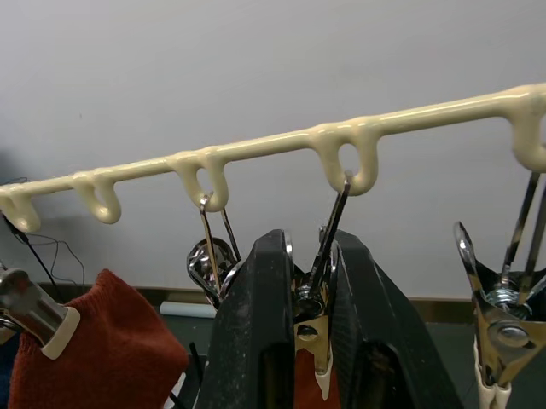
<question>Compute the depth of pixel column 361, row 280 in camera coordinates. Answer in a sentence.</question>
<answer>From the viewpoint of this photo, pixel column 361, row 280 is 0.073 m away.</answer>
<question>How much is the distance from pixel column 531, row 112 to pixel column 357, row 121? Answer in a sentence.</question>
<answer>Pixel column 531, row 112 and pixel column 357, row 121 sit about 0.042 m from each other.</answer>
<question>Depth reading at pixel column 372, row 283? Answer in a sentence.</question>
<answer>The picture puts pixel column 372, row 283 at a depth of 0.072 m.</answer>
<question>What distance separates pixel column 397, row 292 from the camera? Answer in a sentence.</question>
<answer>Measured from the camera, pixel column 397, row 292 is 0.071 m away.</answer>
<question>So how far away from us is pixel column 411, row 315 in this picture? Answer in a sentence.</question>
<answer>The estimated depth of pixel column 411, row 315 from the camera is 0.066 m.</answer>
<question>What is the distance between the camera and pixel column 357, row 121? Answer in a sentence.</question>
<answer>The estimated depth of pixel column 357, row 121 from the camera is 0.093 m.</answer>
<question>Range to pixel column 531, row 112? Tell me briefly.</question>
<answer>The camera depth at pixel column 531, row 112 is 0.082 m.</answer>
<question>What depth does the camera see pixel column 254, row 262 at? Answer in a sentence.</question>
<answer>Pixel column 254, row 262 appears at a camera distance of 0.077 m.</answer>
